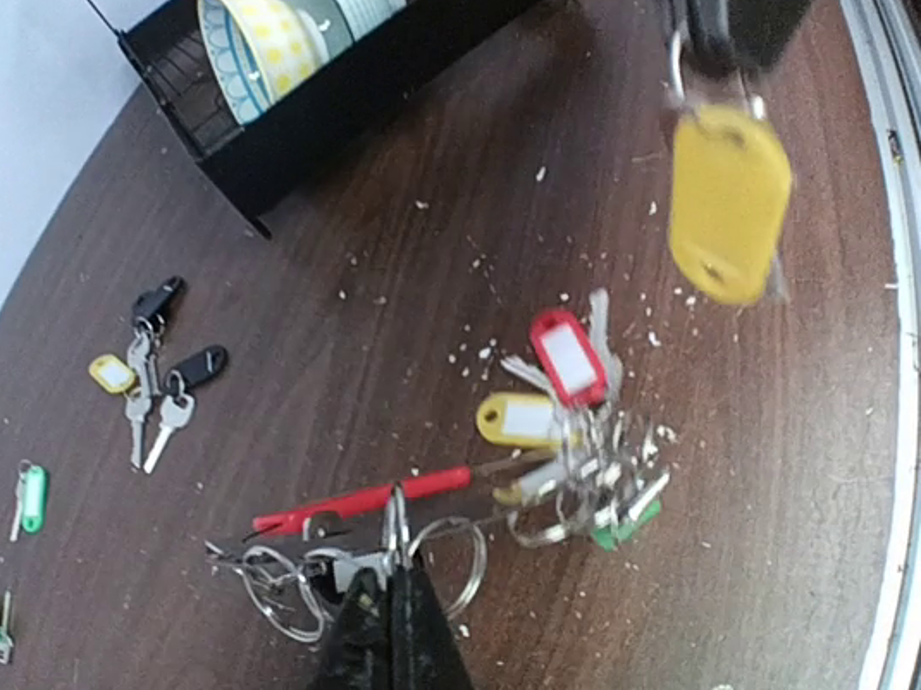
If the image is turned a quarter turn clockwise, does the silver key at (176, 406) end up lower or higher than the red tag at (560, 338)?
Higher

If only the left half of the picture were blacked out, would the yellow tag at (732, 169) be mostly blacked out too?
No

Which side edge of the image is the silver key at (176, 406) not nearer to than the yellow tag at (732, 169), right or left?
Right

